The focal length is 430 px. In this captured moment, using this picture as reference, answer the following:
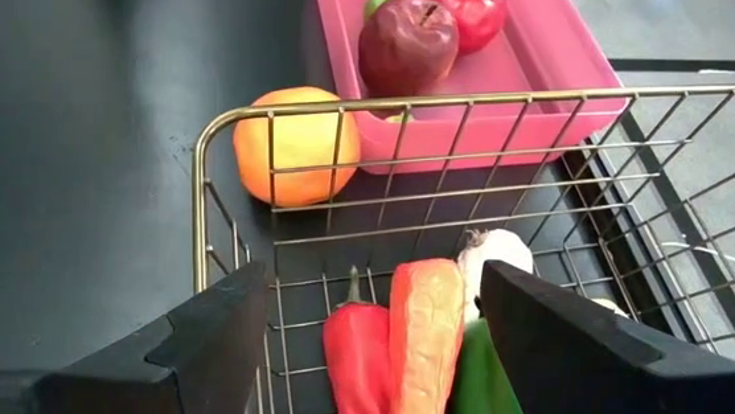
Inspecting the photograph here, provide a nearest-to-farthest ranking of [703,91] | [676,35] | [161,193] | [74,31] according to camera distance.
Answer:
[703,91]
[161,193]
[74,31]
[676,35]

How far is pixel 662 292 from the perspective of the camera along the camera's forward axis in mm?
286

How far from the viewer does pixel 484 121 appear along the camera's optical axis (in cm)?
26.0

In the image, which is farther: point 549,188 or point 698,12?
point 698,12

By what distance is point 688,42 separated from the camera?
6.427 feet

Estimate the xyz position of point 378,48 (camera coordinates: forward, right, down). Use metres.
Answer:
(0.283, 0.007, -0.104)

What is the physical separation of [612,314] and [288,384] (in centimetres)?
19.2

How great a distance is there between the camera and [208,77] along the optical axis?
0.322 metres

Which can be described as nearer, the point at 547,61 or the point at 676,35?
the point at 547,61

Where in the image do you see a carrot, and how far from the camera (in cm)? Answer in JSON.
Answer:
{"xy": [425, 332], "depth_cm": 20.1}

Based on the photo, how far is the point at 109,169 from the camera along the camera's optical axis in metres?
0.271

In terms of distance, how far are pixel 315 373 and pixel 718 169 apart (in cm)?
190.2

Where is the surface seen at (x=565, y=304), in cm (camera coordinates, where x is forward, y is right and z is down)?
(8.1, 3.6, 1.8)

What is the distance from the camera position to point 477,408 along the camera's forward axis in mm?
199

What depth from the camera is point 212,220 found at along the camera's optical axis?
26.9 centimetres

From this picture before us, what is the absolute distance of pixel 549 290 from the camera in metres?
0.089

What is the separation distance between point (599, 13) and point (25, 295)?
2287mm

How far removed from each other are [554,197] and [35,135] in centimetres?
36.6
